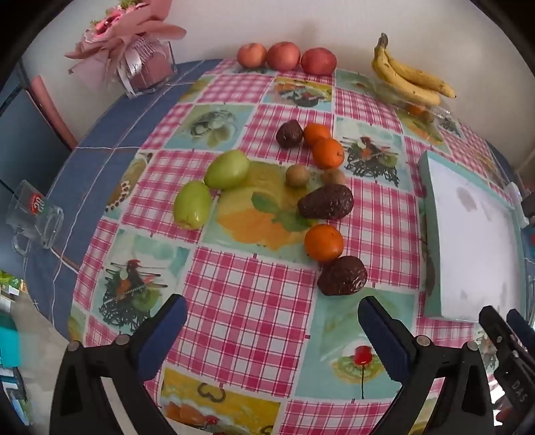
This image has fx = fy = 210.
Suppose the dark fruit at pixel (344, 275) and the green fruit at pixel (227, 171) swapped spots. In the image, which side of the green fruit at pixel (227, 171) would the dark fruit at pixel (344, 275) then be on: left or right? left
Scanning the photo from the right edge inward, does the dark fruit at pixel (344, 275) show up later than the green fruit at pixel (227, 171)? no
